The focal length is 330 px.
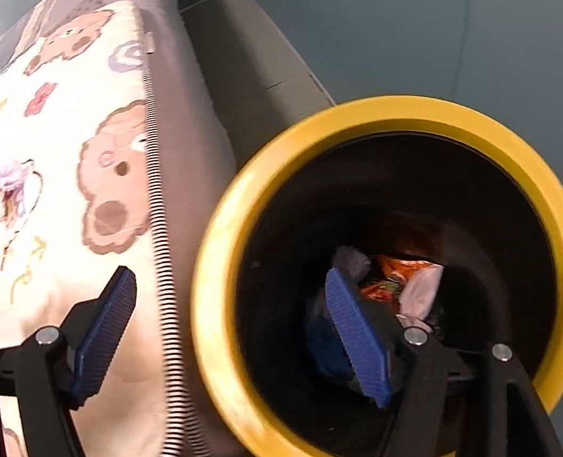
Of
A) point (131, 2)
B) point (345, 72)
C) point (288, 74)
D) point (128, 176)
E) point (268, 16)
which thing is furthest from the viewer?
point (268, 16)

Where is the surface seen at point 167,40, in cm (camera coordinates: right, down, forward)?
(-20.4, -34.6, 50.4)

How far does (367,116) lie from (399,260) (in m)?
0.238

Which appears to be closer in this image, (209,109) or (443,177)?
(443,177)

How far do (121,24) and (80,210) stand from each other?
39.1 cm

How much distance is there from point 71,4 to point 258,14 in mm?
797

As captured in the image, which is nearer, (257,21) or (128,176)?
(128,176)

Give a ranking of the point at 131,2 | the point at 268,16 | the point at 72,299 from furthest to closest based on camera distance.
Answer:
the point at 268,16, the point at 131,2, the point at 72,299

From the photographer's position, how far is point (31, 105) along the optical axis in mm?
407

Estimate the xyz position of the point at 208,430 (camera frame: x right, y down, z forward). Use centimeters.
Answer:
(-4.7, 15.3, 20.7)

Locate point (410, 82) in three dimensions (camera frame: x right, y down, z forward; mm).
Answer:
(211, -218, 450)

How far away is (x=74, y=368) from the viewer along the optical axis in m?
0.066

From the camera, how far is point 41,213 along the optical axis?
30.6 cm

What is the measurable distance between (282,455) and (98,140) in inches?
14.01

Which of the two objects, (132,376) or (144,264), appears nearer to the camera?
(132,376)

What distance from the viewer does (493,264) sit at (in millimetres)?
263

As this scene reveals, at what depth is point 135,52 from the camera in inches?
15.88

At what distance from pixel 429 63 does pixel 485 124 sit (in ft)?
0.736

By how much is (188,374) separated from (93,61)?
47.3cm

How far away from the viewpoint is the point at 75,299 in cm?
24.4

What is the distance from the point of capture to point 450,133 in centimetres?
22.0

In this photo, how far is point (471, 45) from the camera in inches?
10.70

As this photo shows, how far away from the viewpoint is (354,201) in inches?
11.81
